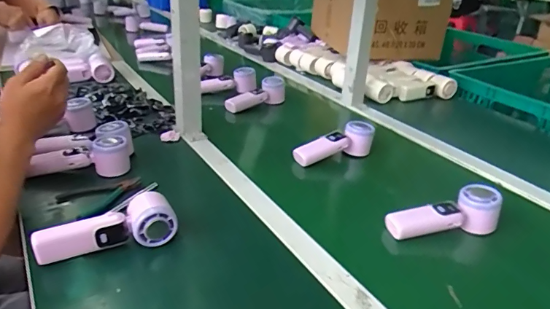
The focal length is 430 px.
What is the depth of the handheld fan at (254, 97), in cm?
108.1
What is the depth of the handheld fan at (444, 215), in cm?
62.5
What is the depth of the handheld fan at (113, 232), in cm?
55.8
